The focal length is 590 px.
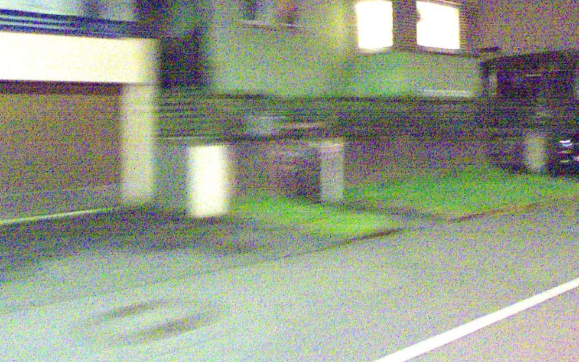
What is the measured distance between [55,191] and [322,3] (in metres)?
8.90

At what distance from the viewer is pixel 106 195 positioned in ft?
32.3

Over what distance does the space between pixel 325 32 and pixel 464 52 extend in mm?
4126

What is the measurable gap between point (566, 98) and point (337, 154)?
935 cm

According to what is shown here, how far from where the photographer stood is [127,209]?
30.9 feet

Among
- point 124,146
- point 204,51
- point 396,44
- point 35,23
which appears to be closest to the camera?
point 35,23

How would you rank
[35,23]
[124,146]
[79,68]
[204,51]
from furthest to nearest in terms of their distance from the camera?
[204,51], [124,146], [79,68], [35,23]

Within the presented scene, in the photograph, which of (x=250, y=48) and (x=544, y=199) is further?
(x=250, y=48)

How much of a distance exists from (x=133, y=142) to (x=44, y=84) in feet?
5.94

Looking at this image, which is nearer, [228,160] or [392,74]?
[228,160]

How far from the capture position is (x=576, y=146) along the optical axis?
601 inches

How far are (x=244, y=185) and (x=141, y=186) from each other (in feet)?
7.08

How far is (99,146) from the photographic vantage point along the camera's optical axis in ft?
31.9

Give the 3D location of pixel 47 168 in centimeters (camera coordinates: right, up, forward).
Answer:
(-384, 19, 916)

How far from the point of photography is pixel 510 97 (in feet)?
66.1

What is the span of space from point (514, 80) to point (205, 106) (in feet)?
43.7

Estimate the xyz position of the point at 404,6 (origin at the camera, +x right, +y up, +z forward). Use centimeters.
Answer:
(294, 429, 1480)

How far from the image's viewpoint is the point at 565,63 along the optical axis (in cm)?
1971

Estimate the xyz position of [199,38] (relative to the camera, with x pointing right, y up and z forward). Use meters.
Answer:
(-2.06, 3.14, 13.11)

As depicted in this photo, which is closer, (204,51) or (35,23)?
(35,23)

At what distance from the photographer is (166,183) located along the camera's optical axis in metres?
9.71

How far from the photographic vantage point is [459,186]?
413 inches

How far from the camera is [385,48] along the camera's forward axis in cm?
1520
